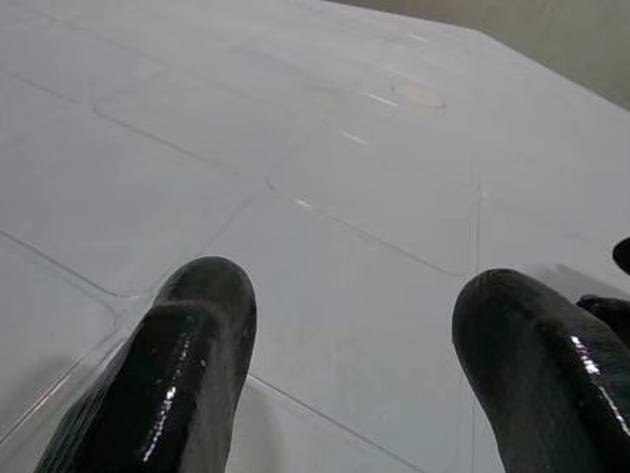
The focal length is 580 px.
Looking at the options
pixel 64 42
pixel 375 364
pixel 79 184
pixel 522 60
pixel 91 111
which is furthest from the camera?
pixel 522 60

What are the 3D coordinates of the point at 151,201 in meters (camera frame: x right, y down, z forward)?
(-0.068, -0.015, 0.244)

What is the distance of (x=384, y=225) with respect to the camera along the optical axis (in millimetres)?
274

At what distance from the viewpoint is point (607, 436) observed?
2.40 inches

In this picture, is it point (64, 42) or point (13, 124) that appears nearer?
point (13, 124)

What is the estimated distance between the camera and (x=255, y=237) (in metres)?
0.239

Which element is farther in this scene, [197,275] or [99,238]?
[99,238]

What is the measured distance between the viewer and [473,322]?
98 millimetres

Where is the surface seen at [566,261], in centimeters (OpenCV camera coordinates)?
(12.5, 1.2, 28.8)

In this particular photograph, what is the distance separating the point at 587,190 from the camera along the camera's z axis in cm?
39.3

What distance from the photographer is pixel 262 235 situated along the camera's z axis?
241 millimetres

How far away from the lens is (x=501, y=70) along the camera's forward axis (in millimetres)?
721

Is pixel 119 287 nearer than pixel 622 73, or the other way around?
pixel 119 287

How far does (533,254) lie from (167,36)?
1.146ft

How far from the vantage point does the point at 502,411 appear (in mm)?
86

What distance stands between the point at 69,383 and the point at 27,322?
0.092ft

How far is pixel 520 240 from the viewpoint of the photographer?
0.297 m

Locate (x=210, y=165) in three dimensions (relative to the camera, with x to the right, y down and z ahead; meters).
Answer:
(-0.052, -0.035, 0.288)

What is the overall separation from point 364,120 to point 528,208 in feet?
0.433

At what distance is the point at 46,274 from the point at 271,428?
3.57 inches

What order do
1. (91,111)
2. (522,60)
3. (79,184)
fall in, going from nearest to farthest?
1. (79,184)
2. (91,111)
3. (522,60)

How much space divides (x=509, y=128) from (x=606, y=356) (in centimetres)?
44.4

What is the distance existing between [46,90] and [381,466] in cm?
27.8
